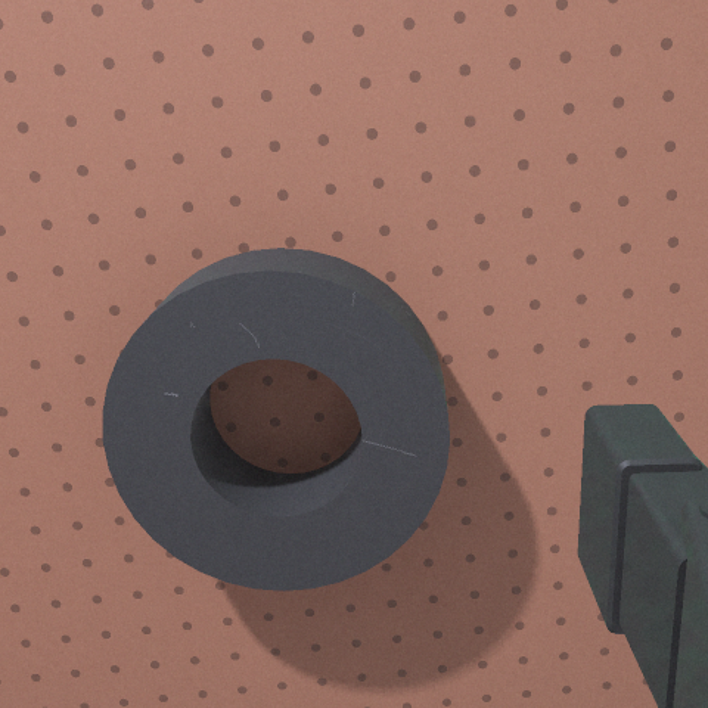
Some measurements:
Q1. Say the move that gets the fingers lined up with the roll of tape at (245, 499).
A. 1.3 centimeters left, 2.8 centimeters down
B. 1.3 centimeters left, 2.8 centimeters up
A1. A.

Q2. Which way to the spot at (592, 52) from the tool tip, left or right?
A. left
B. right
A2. B.

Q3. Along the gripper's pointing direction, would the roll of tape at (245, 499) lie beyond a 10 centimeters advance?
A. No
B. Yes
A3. A.

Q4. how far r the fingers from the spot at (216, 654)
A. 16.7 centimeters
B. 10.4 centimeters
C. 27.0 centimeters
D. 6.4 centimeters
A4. B.

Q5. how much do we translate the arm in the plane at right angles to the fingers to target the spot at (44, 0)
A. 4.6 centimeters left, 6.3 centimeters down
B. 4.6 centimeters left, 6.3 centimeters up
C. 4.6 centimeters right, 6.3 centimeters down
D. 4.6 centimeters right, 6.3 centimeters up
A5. B.

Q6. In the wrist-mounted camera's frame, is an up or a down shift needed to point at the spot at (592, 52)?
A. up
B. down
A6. A.

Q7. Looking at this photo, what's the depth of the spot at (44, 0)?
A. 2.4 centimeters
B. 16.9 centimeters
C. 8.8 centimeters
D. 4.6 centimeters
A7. B.

